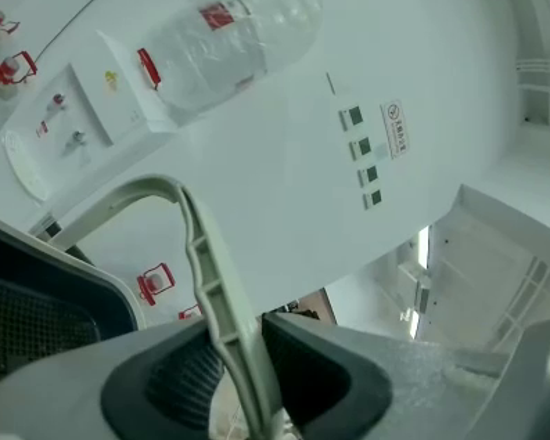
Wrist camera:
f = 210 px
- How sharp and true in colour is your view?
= It's a bit soft, with a greenish tint over the whole picture.
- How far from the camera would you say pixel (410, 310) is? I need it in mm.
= 3546
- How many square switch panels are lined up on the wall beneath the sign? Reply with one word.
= Four
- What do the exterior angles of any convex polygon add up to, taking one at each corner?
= 360 degrees
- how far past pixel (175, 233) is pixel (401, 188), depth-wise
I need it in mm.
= 159
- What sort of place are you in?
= You're indoors in a white-walled room, with a water dispenser by the wall.
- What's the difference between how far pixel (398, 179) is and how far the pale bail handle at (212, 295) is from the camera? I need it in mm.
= 821
